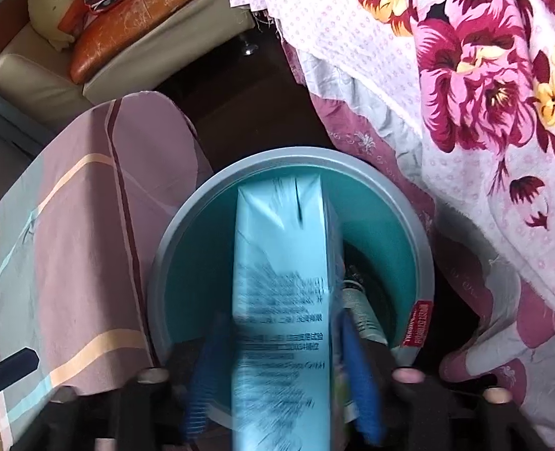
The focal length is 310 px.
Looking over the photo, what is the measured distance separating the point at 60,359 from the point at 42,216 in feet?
0.593

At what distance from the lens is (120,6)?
33.35 inches

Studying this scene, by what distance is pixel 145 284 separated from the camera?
265 millimetres

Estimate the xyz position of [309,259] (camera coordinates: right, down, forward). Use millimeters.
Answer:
(13, 14, 128)

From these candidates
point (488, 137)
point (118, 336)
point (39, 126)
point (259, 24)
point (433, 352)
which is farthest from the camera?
point (259, 24)

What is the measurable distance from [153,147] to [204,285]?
0.775 feet

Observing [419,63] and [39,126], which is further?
[39,126]

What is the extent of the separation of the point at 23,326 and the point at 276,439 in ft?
1.026

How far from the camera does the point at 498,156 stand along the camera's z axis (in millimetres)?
170

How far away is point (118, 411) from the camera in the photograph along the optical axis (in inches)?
2.34

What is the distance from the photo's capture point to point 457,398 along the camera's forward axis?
0.068 metres

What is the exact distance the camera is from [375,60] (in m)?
0.264

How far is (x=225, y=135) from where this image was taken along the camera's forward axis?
0.994m

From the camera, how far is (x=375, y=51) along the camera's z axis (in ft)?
0.823

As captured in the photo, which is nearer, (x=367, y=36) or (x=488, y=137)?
(x=488, y=137)

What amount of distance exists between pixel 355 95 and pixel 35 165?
0.486 m

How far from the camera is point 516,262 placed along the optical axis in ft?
0.545

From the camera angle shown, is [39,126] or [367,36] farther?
[39,126]

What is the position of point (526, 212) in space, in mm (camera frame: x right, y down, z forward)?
(143, -9, 136)

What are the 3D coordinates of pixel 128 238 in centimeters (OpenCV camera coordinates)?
(-14.3, 1.1, 27.4)

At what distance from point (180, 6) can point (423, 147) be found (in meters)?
0.957

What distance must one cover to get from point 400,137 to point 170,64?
0.941 metres

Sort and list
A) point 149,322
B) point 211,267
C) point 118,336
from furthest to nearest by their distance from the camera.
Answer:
point 211,267 > point 149,322 > point 118,336
